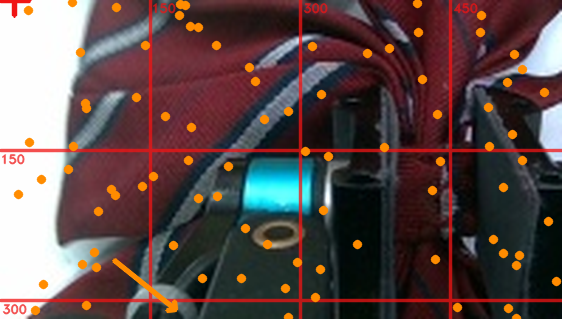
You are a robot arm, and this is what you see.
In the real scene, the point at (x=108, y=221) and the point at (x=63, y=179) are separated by 2.8 cm, point to point.
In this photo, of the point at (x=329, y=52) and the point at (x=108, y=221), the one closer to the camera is the point at (x=329, y=52).
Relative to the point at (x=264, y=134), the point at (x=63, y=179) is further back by 3.8 cm.
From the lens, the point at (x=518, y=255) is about 7.4 cm away.
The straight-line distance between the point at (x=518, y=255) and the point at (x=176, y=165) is 5.8 cm.
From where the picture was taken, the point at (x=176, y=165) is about 10.7 cm away.
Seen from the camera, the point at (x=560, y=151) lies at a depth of 13.3 cm.
